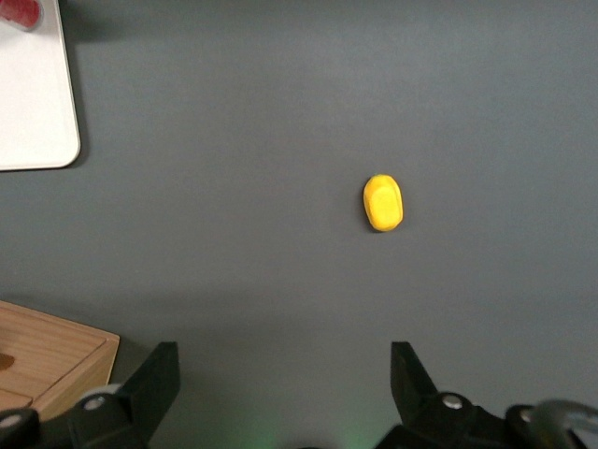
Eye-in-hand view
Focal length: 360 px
Which is nearest the camera out of the surface at column 146, row 279 and the surface at column 111, row 403?

the surface at column 111, row 403

How far from the surface at column 111, row 403 is the surface at column 582, row 331?

718 mm

Guess how far the surface at column 582, row 331 is from the lens.

586 mm

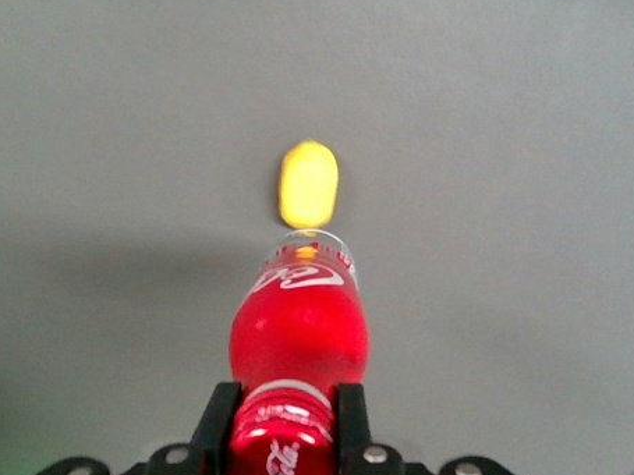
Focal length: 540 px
Which is nearest the camera out of the surface at column 305, row 435 and the surface at column 442, row 252?

the surface at column 305, row 435

How far from the surface at column 608, row 297 is the surface at column 106, row 314?

522 mm

Guess how far the surface at column 156, row 114 is from the lens.

495 mm

